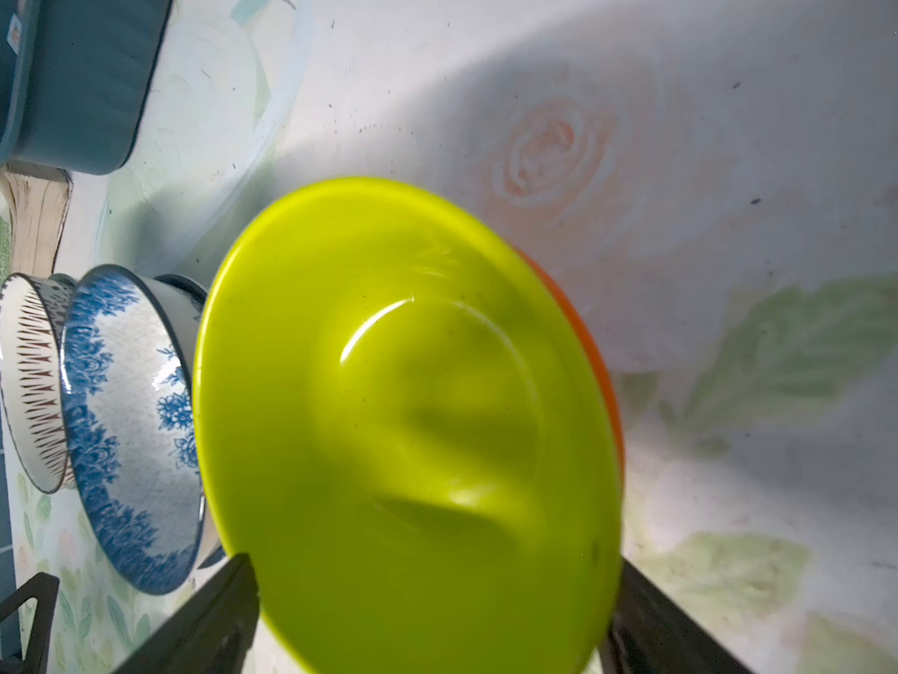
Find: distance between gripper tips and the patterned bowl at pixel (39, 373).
I'd put it at 292 millimeters.
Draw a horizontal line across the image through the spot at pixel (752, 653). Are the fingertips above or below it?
In the image, the fingertips are above the spot at pixel (752, 653).
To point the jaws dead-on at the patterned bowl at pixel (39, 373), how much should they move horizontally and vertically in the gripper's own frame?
Shift 248 millimeters left and 36 millimeters down.
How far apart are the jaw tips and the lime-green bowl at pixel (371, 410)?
48 millimeters in a straight line.
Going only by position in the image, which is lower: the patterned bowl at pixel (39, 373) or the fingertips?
The fingertips are lower in the image.
